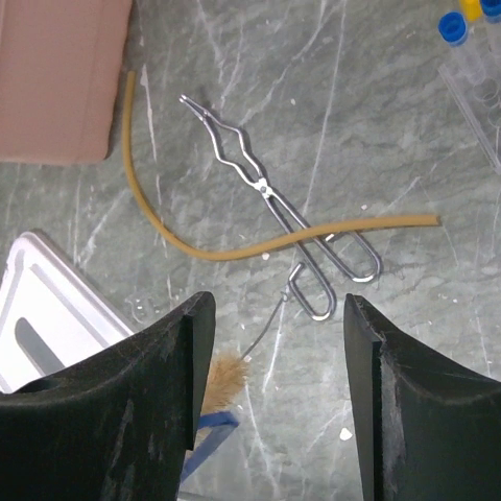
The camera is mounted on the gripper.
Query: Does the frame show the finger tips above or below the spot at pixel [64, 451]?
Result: above
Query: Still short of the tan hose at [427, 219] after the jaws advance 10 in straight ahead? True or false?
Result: false
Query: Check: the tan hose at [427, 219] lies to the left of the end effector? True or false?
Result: false
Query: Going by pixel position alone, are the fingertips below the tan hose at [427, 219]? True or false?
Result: true
